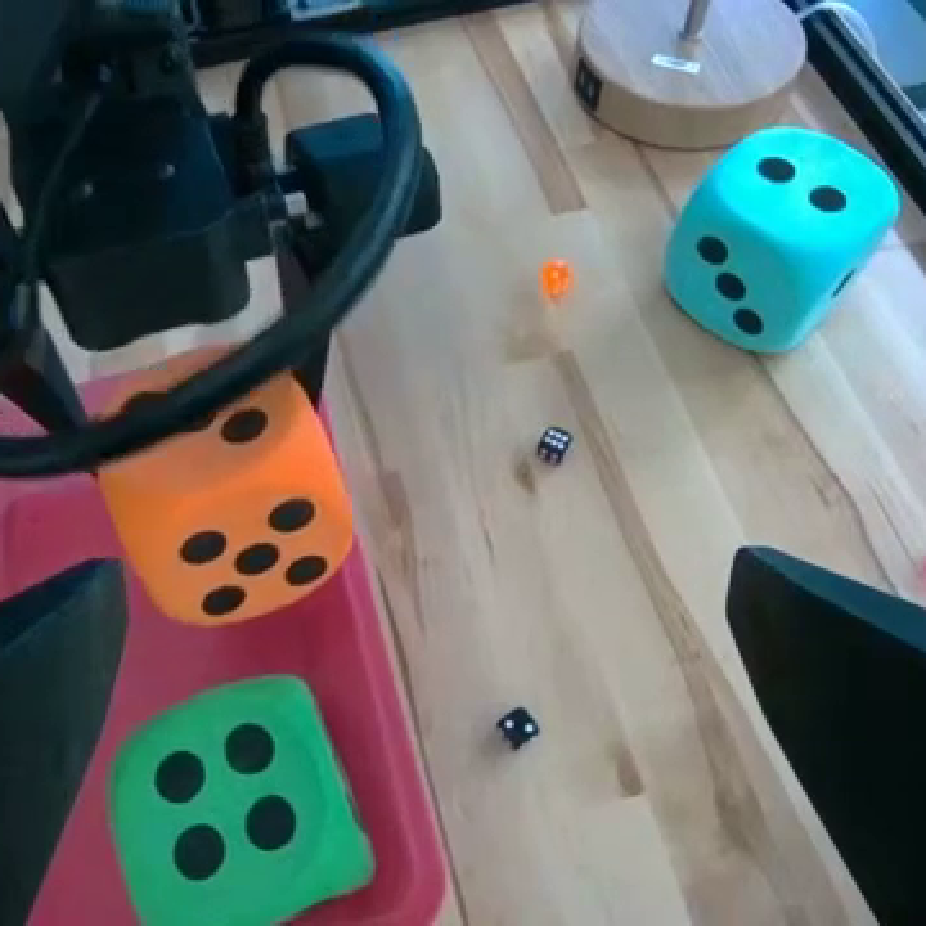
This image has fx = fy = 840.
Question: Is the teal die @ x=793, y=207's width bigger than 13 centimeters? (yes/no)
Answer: no

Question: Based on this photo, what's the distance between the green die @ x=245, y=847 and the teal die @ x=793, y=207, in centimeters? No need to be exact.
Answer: 37 centimeters

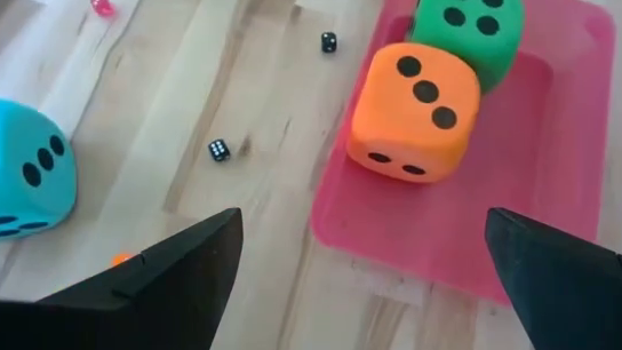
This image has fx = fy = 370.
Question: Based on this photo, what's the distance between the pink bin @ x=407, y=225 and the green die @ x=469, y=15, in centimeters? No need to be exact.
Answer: 17 centimeters

